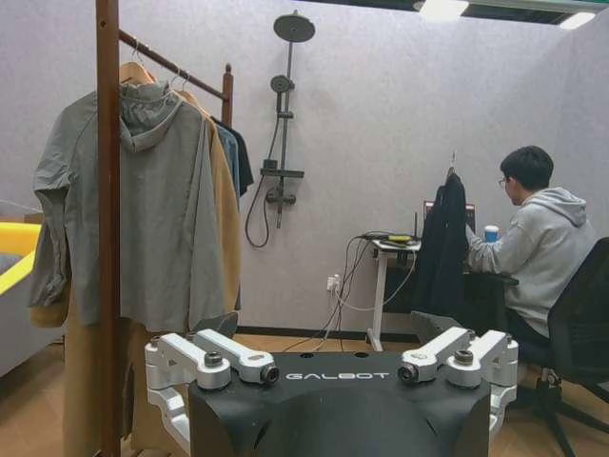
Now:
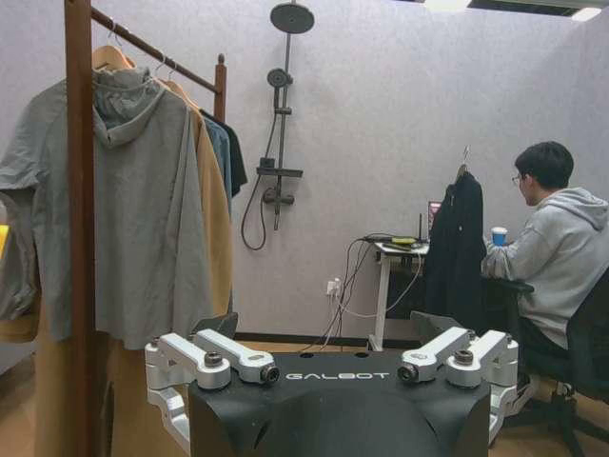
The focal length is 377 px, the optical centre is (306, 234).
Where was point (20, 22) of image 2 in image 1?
[37, 31]
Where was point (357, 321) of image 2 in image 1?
[355, 315]
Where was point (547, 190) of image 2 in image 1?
[529, 191]
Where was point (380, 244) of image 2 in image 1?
[377, 241]
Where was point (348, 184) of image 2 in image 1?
[347, 184]
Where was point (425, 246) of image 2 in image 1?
[419, 243]
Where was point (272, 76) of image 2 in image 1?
[275, 82]
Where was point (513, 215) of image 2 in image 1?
[504, 214]
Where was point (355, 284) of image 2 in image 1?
[354, 279]
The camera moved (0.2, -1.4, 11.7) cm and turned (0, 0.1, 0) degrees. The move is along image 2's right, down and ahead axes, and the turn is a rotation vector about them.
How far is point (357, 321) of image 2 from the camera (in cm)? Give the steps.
Match in image 1: (355, 315)
Lens distortion: small
Corrected for the turn = (355, 315) rotated by (0, -0.1, 0) degrees = (354, 315)
Disparity in y = 315 - 321 = -6 px, too small to triangulate
Depth ≈ 249.4 cm
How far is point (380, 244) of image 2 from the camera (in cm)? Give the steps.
Match in image 1: (377, 241)
Lens distortion: small
Corrected for the turn = (377, 241) rotated by (0, -0.1, 0) degrees = (376, 241)
Disparity in x = 376 - 380 = -4 px, too small to triangulate
Depth ≈ 209.3 cm
